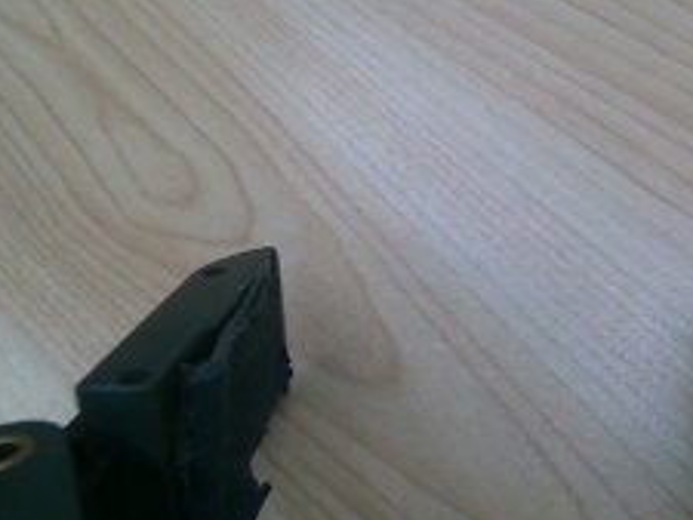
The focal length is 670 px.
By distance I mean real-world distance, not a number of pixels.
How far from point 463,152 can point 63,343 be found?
0.244ft

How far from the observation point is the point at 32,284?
123mm

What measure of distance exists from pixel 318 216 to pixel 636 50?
0.07 m

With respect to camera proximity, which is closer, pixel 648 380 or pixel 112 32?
pixel 648 380

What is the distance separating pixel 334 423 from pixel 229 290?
0.03m

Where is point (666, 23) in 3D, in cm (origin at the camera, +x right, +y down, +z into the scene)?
(6.7, -5.0, 13.1)

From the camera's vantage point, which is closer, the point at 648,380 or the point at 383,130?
the point at 648,380

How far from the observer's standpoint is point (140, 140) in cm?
13.5

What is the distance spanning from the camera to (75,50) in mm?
150

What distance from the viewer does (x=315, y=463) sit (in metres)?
0.10

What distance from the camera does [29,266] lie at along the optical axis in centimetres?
12.5

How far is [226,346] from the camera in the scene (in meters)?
0.07

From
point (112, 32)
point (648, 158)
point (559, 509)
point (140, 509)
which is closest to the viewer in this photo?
point (140, 509)

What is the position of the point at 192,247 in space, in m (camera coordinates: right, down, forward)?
(-0.026, -0.002, 0.122)

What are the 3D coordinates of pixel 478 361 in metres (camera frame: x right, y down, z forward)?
(0.021, 0.016, 0.104)

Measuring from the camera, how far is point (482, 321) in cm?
10.7

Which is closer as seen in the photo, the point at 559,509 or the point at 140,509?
the point at 140,509

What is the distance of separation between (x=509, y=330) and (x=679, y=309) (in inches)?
1.11

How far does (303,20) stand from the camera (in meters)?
0.14

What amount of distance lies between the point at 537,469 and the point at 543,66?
7.9cm

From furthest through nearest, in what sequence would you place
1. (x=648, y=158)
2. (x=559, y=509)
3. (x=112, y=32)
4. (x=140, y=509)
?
(x=112, y=32) → (x=648, y=158) → (x=559, y=509) → (x=140, y=509)

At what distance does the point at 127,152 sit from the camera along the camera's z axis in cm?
13.4

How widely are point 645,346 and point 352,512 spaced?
0.05 metres
